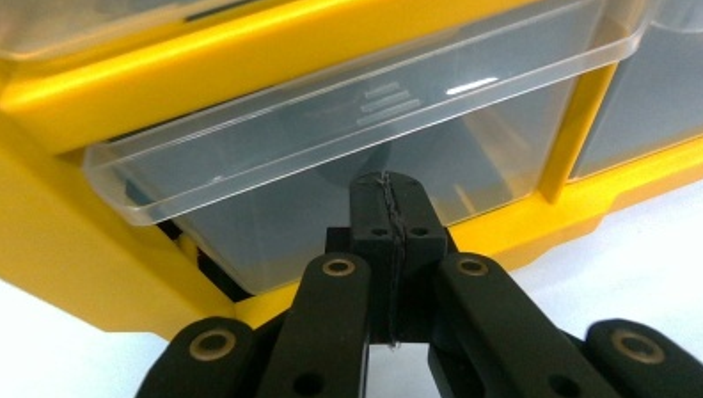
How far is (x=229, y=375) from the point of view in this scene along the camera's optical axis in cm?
5.2

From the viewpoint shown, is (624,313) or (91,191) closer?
(91,191)

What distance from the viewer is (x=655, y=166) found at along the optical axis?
143 mm

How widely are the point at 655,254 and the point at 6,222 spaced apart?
0.632 feet

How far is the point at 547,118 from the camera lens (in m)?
0.109

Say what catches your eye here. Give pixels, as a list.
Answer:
- clear drawer (343, 141)

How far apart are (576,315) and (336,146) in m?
0.113

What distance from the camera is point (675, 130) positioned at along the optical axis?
0.136m

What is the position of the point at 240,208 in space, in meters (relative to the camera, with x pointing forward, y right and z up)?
(0.101, -0.029, -0.003)

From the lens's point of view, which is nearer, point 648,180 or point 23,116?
point 23,116

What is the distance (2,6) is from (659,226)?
0.202 meters

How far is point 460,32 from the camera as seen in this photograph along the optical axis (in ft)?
0.241

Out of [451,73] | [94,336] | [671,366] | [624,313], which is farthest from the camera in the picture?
[94,336]

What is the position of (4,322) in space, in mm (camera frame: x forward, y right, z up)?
(169, -154, -55)

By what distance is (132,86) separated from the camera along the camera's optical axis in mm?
60

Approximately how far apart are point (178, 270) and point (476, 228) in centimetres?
9.8

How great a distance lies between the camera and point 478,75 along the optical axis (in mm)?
78

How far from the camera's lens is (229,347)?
5.8 cm
